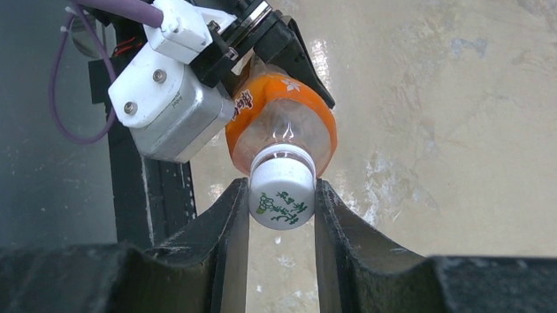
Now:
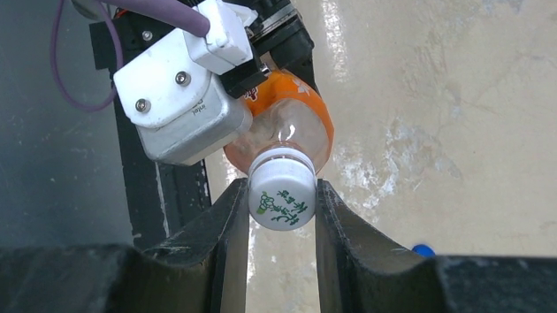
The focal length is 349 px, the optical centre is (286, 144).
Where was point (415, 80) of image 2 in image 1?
[392, 116]
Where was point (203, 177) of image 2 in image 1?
[192, 207]
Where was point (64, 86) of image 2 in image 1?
[60, 119]
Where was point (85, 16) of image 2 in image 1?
[84, 54]
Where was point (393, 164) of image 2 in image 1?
[374, 196]
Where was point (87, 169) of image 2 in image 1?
[78, 199]
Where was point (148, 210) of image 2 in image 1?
[136, 240]
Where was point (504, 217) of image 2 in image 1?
[479, 246]
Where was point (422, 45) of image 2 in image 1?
[398, 85]
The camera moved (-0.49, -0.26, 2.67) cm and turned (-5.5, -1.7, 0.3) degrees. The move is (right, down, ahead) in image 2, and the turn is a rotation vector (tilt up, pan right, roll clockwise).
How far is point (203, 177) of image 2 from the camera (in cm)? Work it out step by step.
In image 1: (192, 207)
Lens distortion: small
Without the rotation = (192, 207) rotated by (5.5, 1.7, -0.3) degrees = (204, 173)
Disparity in y = 173 - 177 = -4 px, too small to triangulate
Depth by eye ≈ 47.1 cm
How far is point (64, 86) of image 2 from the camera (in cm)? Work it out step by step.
In image 1: (60, 119)
Lens distortion: small
Without the rotation = (60, 119) rotated by (5.5, 1.7, -0.3) degrees = (72, 87)
Disparity in x = 72 - 64 = 8 px, too small to triangulate
Depth by eye ≈ 48.0 cm
